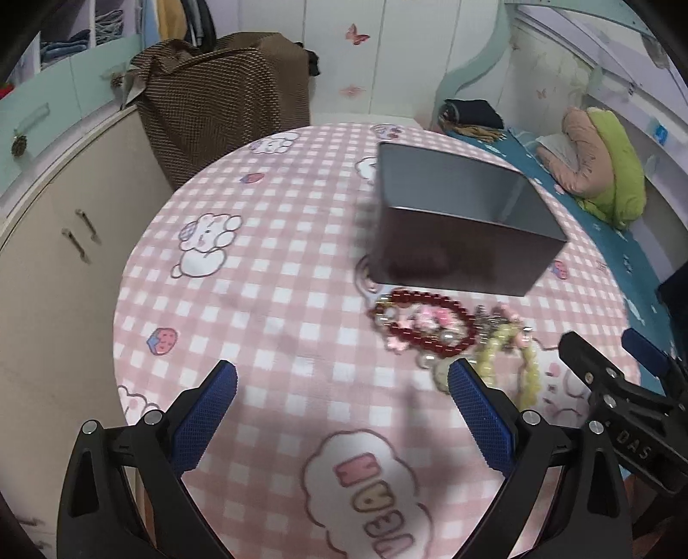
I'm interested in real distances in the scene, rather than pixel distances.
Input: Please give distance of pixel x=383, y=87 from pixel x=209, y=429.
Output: About 165.4cm.
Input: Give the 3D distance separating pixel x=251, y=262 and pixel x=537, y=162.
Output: Estimated: 165.5cm.
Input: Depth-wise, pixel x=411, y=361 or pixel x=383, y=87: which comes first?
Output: Pixel x=411, y=361.
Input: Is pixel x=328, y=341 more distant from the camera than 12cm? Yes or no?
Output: Yes.
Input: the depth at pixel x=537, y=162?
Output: 111.4cm or so.
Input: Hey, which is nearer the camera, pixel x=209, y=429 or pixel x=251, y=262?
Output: Pixel x=209, y=429 is nearer.
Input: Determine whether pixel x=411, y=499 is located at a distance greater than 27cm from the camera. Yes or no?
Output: No.
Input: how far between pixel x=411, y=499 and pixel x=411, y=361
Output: I'd say 8.6cm.
